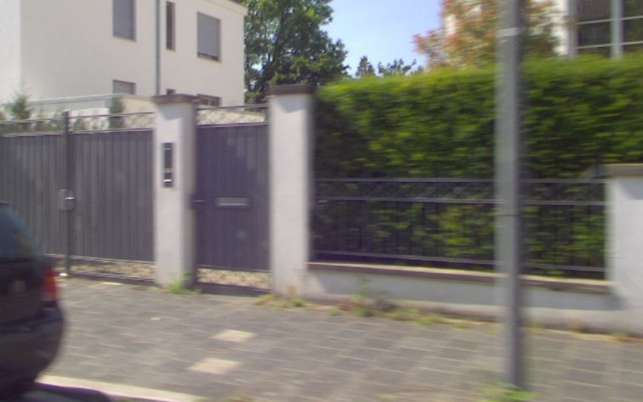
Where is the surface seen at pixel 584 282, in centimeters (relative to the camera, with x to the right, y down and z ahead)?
(228, 68, 644)

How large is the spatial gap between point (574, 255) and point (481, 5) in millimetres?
3785

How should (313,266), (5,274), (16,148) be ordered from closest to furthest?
(5,274)
(313,266)
(16,148)

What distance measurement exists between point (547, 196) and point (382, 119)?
68.4 inches

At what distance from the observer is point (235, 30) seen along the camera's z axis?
1069 inches

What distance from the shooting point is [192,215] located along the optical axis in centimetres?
808

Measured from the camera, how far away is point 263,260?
7675mm

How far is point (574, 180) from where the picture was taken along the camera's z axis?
656 cm

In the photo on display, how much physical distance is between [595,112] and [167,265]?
4796 millimetres

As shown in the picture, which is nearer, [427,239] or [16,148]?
[427,239]

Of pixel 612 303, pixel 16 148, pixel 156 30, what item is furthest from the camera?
pixel 156 30

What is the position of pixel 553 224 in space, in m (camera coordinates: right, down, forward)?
(2.09, 0.20, 6.64)

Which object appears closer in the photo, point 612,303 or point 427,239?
point 612,303

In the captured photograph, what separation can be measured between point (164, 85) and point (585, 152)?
722 inches

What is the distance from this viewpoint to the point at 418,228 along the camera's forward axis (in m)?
7.11

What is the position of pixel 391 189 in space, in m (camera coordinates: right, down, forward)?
(0.73, -0.12, 7.45)

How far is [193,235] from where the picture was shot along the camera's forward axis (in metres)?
8.13

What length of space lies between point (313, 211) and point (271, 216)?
52cm

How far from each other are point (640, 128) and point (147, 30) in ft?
60.1

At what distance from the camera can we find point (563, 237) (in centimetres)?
682

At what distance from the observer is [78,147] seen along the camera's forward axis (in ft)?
28.6

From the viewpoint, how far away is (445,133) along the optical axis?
6963 millimetres

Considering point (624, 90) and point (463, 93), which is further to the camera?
point (463, 93)
